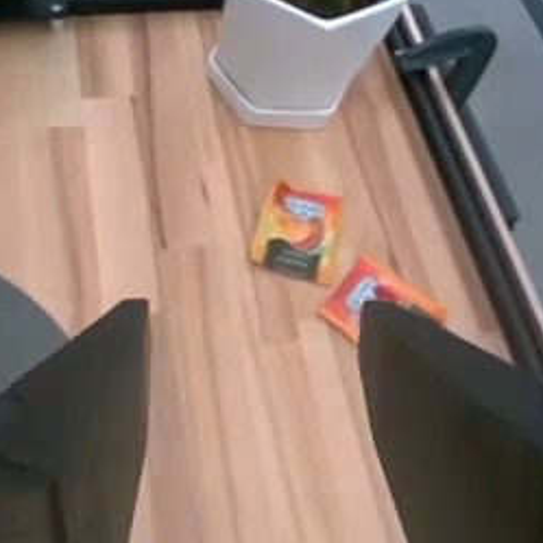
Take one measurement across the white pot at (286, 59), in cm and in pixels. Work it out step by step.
Physical size ≈ 12.1 cm
Edge pixels: (226, 10), (385, 34)
Apparent size = √((385 − 226)² + (34 − 10)²) = 161 px
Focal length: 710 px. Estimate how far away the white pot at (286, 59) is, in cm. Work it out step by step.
Depth = focal length × physical size / apparent size = 710 × 12.1 / 161 = 53.4 cm
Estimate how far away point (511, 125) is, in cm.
176.7
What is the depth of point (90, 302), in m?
0.509
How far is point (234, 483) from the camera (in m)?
0.452
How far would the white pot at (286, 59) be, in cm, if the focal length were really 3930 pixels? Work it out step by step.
Depth = focal length × physical size / apparent size = 3930 × 12.1 / 161 = 295.4 cm
